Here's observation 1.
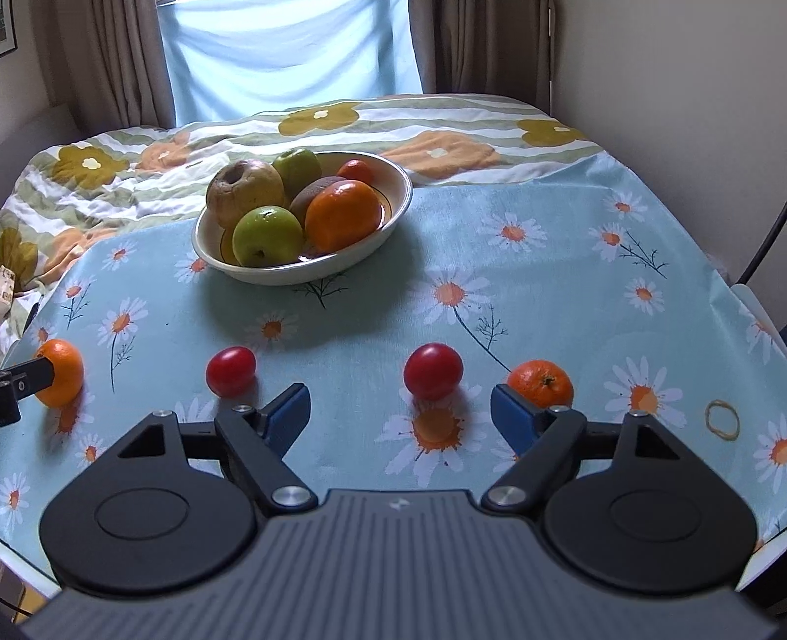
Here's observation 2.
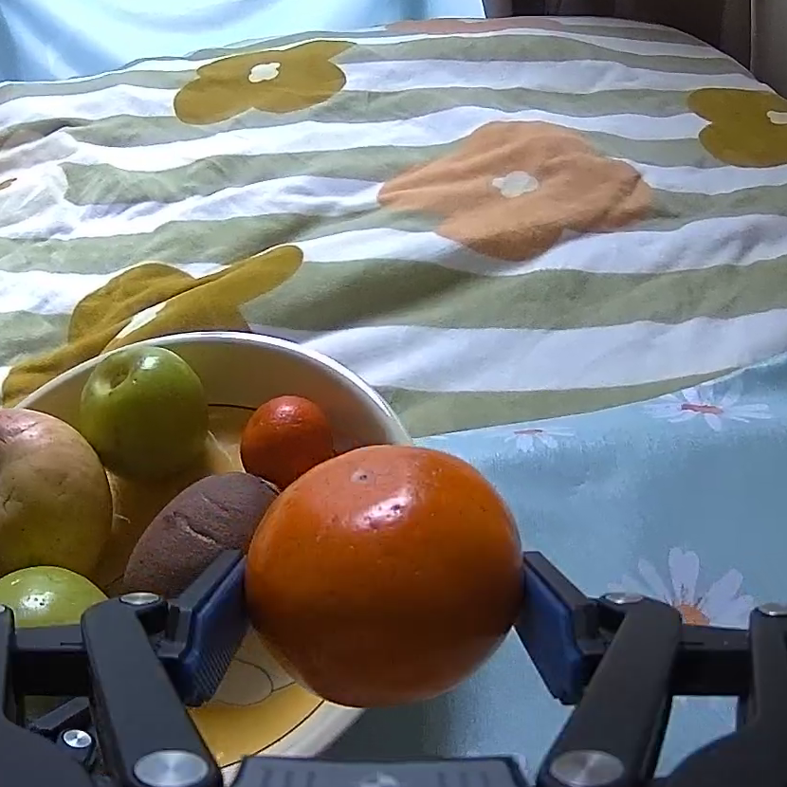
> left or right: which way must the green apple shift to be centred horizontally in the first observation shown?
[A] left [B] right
B
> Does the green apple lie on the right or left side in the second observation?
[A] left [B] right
A
